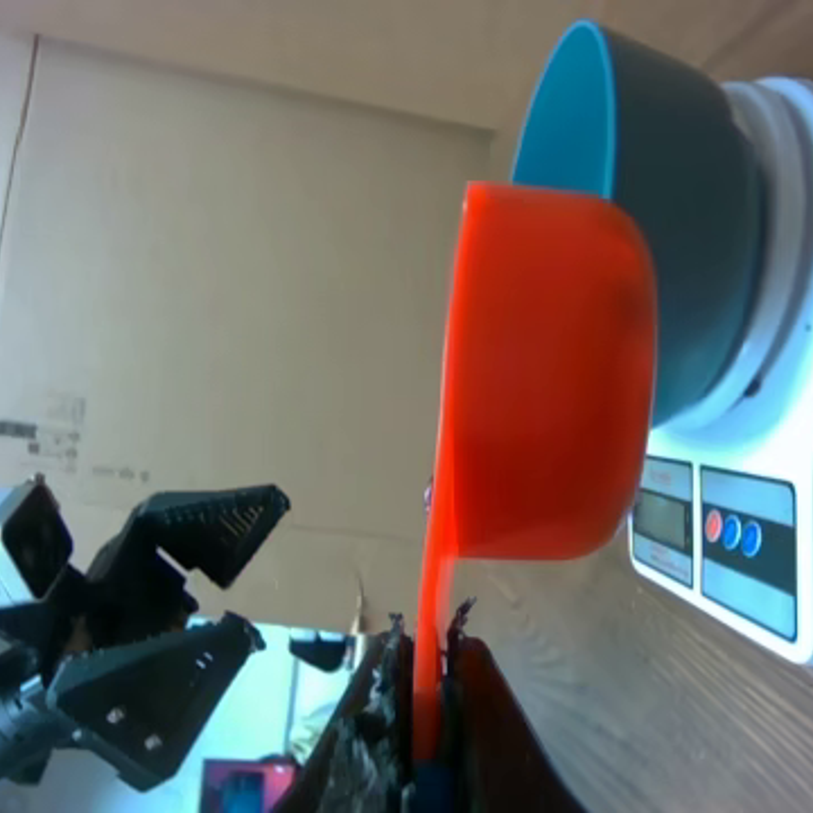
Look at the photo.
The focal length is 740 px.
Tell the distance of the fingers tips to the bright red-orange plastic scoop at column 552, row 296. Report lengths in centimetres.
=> 5.0 cm
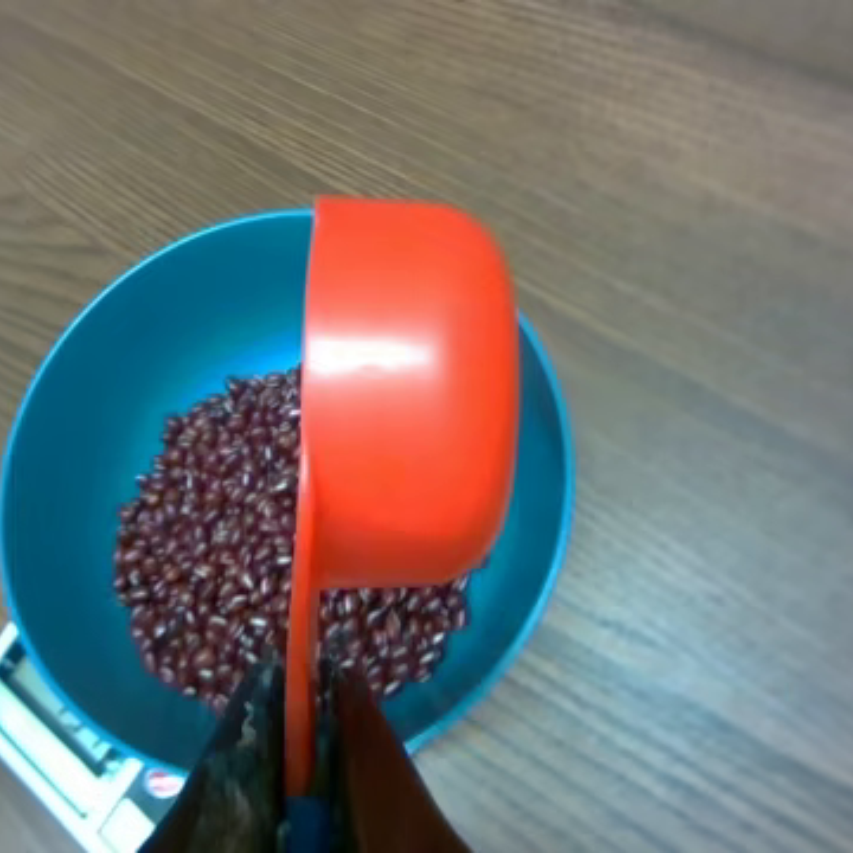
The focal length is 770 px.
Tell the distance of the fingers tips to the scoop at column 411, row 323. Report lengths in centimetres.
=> 4.8 cm
